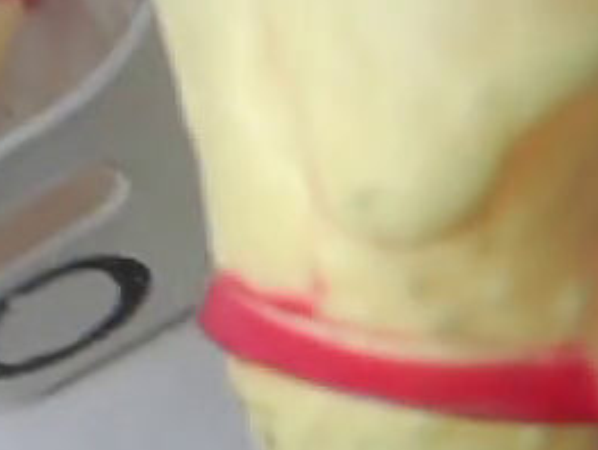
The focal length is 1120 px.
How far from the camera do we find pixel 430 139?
71 millimetres

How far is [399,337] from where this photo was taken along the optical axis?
0.08 metres

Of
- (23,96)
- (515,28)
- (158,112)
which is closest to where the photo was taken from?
(515,28)

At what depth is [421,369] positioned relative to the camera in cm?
8.0

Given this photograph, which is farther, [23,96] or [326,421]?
[23,96]

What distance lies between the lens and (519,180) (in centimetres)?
7.3

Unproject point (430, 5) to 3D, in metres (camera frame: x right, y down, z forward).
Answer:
(0.008, -0.013, 0.069)

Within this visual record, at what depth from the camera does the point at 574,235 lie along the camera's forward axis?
0.08 metres

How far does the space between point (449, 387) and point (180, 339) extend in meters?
0.33

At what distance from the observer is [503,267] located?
77 millimetres

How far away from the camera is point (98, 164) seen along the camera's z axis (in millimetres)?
297

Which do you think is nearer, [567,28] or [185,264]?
[567,28]

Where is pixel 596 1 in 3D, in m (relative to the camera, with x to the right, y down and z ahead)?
(0.019, -0.014, 0.070)

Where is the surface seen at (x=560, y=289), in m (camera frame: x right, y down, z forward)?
(0.019, 0.005, 0.079)

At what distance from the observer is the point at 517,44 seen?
69 mm

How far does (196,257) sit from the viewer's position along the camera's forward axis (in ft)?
1.21

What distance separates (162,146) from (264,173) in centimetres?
23.4

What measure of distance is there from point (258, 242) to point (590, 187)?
24mm

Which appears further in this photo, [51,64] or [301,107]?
[51,64]

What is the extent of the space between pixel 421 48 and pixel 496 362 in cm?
2.4

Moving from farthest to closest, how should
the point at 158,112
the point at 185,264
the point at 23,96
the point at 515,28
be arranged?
the point at 23,96 > the point at 185,264 > the point at 158,112 > the point at 515,28
